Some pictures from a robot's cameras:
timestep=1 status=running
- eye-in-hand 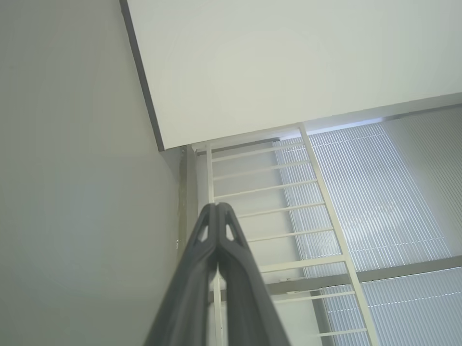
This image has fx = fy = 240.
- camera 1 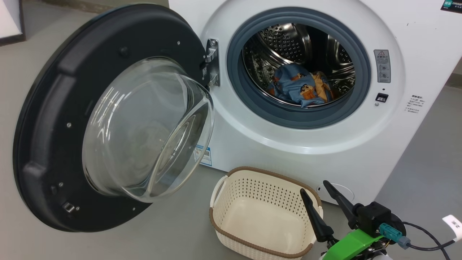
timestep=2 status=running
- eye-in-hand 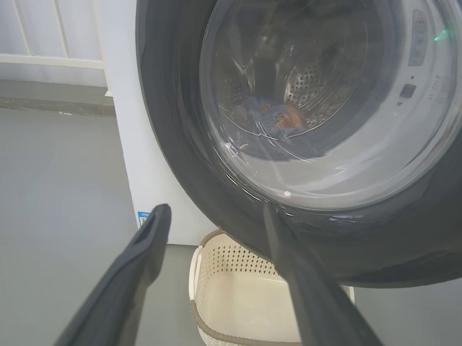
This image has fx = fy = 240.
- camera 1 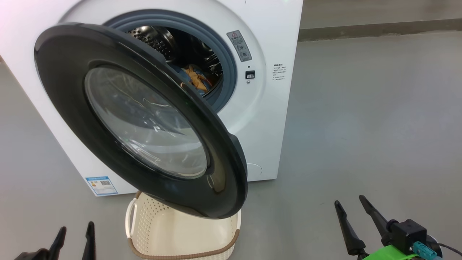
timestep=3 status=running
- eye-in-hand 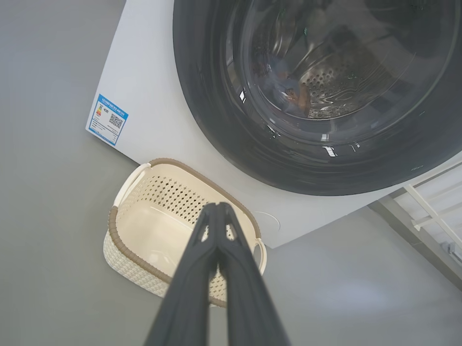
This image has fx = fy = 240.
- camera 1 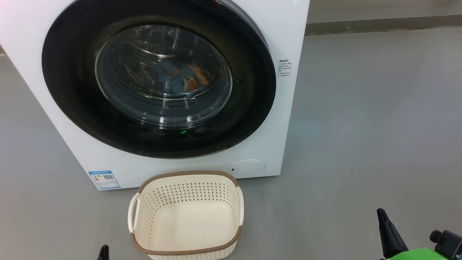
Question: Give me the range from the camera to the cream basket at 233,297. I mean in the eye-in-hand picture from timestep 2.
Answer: 0.55 metres

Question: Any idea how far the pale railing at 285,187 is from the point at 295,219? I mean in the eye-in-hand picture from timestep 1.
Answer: 0.22 metres

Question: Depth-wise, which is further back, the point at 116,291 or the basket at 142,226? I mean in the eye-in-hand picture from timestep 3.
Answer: the basket at 142,226

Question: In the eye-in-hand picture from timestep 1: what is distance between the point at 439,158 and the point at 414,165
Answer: 0.16 metres

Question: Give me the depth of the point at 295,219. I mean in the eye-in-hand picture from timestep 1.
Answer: 1.45 metres

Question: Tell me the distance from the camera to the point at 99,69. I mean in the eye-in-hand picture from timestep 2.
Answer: 1.14 metres

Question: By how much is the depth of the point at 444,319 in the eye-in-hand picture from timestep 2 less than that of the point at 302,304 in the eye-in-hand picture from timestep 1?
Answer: 0.65 metres

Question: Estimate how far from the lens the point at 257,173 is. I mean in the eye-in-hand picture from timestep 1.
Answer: 1.67 metres

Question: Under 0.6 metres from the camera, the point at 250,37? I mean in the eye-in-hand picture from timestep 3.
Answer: yes

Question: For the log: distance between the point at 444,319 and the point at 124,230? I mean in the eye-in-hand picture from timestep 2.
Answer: 0.81 metres

